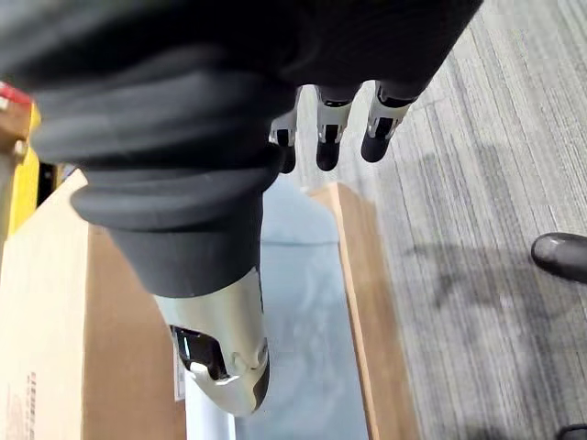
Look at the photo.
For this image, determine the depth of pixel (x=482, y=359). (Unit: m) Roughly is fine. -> 0.50 meters
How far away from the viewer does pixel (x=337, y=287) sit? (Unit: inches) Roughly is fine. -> 20 inches
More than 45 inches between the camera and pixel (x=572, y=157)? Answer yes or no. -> No
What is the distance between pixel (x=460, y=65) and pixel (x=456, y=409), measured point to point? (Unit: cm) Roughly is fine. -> 67 centimeters
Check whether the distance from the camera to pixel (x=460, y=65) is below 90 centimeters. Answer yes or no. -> Yes
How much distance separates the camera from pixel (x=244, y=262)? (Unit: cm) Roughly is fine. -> 7 centimeters
